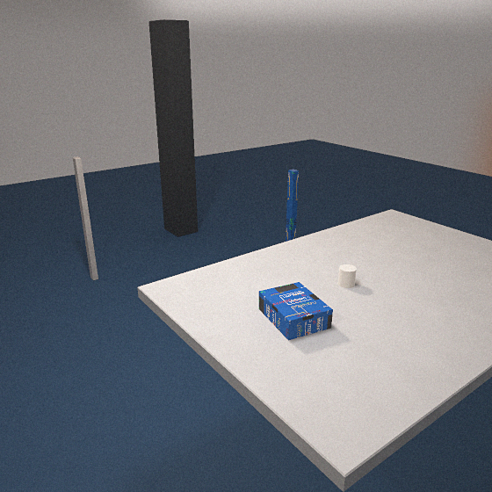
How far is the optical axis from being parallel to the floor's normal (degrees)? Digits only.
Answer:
67
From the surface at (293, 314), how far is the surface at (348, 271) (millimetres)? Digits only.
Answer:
229
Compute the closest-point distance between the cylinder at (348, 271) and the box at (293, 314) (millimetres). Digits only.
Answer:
118
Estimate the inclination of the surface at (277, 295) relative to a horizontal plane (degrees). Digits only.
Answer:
0
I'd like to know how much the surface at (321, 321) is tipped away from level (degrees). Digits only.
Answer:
90
